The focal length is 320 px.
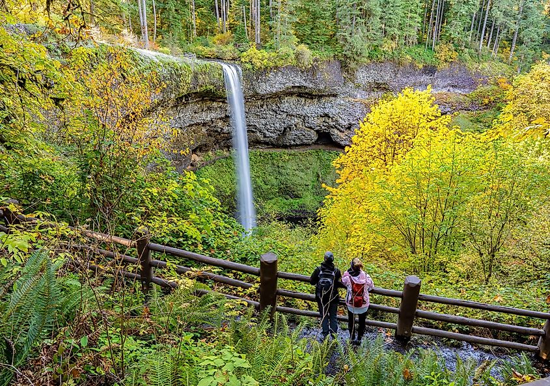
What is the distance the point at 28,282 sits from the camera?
2.89 m

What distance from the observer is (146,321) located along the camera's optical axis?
141 inches

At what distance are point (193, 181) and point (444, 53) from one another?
1521 inches

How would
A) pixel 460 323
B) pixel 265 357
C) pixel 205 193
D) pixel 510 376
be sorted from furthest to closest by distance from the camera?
pixel 205 193 → pixel 460 323 → pixel 510 376 → pixel 265 357

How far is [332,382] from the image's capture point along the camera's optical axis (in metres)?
3.27

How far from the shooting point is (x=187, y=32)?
3136cm

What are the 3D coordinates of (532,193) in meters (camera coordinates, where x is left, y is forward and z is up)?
(-7.18, 8.92, -0.02)

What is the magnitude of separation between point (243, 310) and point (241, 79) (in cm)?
2179

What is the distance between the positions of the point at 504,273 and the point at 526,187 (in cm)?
246

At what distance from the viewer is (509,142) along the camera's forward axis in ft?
33.6

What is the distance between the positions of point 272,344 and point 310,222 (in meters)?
21.1

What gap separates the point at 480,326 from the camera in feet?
16.7

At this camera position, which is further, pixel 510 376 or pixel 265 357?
pixel 510 376

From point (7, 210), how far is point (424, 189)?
10.6 metres

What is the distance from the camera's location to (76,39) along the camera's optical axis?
4117mm

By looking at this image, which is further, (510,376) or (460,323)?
(460,323)

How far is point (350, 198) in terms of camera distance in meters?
15.6

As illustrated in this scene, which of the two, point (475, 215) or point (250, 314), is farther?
point (475, 215)

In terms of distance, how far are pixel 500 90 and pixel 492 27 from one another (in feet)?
48.8

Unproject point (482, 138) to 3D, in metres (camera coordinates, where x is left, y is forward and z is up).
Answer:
(-8.10, 12.47, 2.11)

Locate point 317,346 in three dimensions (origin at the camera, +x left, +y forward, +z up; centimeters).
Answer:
(-55, 409, -196)

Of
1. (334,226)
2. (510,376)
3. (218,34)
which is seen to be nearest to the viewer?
(510,376)

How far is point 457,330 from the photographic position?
5.93 metres
